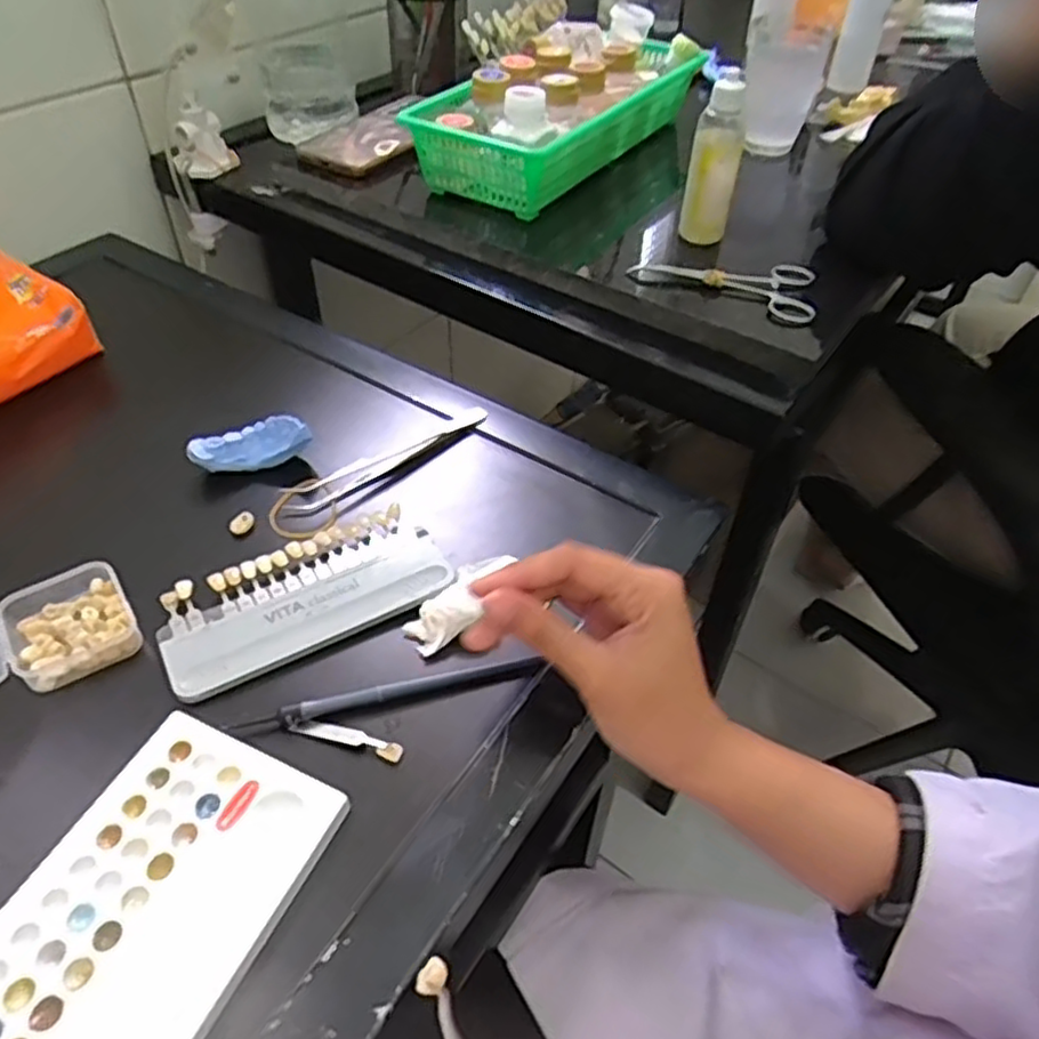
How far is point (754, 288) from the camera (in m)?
0.51
